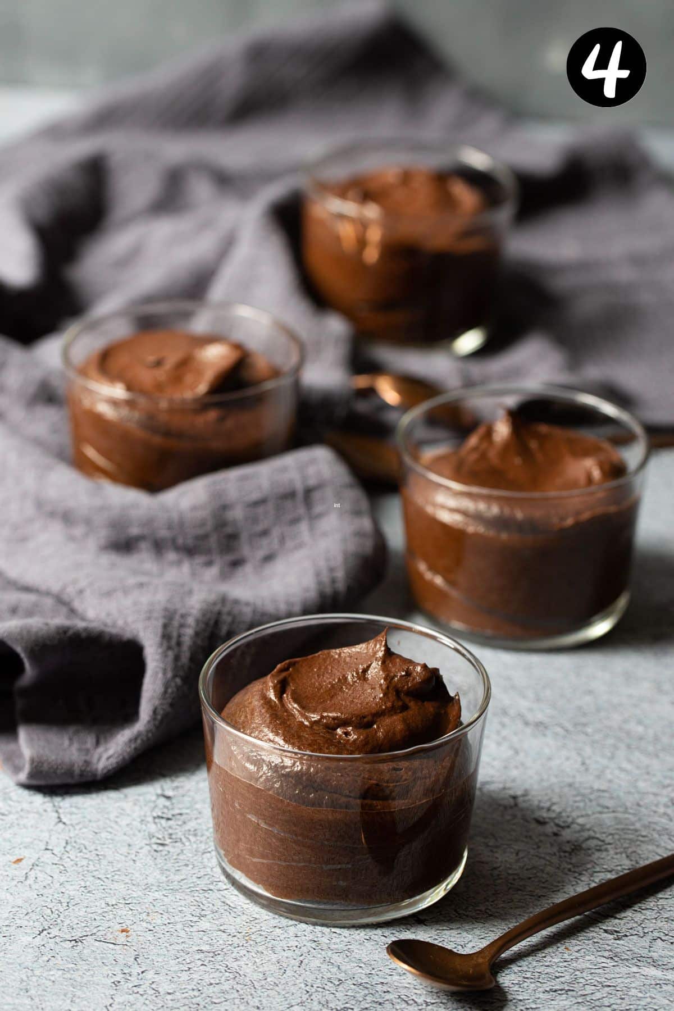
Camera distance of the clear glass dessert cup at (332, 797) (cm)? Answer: Around 53 cm
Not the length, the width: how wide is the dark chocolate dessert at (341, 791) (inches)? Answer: Around 3 in
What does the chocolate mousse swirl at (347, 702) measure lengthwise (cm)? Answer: Around 7 cm
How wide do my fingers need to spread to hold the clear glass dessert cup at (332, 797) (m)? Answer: Around 0.09 m
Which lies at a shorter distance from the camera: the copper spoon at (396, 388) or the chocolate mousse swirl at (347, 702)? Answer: The chocolate mousse swirl
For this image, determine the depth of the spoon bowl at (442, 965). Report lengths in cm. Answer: Around 53 cm
